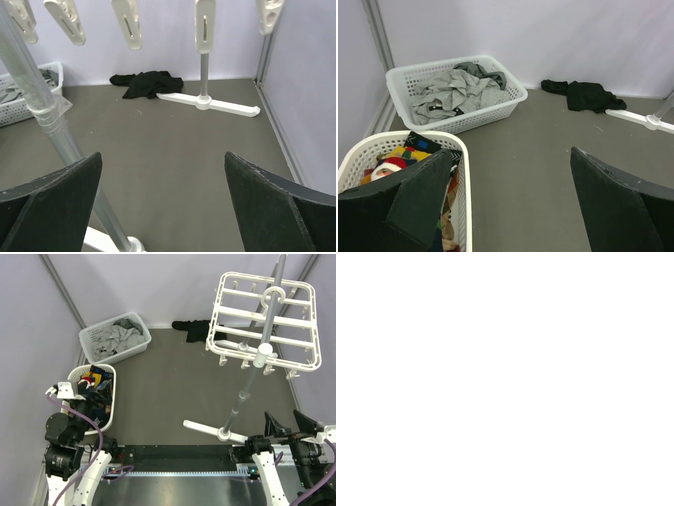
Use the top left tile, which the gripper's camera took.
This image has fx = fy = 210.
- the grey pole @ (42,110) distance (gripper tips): 4.6 inches
